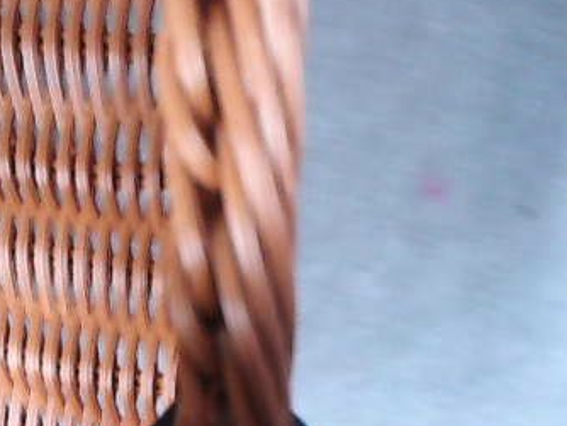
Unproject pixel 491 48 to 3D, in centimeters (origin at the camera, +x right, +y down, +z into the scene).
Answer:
(8.0, -6.3, 30.7)

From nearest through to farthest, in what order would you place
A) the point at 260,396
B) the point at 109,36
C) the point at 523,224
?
the point at 260,396
the point at 109,36
the point at 523,224

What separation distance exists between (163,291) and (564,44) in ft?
0.692

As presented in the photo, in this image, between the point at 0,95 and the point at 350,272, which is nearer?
the point at 0,95

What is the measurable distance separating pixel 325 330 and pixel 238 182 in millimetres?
240

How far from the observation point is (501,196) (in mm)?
310

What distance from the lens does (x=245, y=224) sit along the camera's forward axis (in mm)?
84

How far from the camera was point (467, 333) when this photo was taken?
0.313 metres

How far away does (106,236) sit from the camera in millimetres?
168

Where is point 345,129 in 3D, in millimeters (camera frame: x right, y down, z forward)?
(25, -33, 311)

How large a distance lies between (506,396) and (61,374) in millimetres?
202

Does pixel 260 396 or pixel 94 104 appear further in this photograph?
pixel 94 104

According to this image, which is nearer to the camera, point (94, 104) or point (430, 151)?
point (94, 104)

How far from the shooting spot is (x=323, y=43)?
0.309 metres

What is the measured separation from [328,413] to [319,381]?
14mm

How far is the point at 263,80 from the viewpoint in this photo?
0.082 meters

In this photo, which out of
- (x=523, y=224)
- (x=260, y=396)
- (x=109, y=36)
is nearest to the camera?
(x=260, y=396)

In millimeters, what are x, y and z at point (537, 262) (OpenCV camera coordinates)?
(100, 20, 310)

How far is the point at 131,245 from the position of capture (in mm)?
165

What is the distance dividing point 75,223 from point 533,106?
20.3 cm

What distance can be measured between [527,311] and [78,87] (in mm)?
213

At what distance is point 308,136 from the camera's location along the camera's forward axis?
312mm

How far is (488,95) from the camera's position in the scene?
12.13 inches
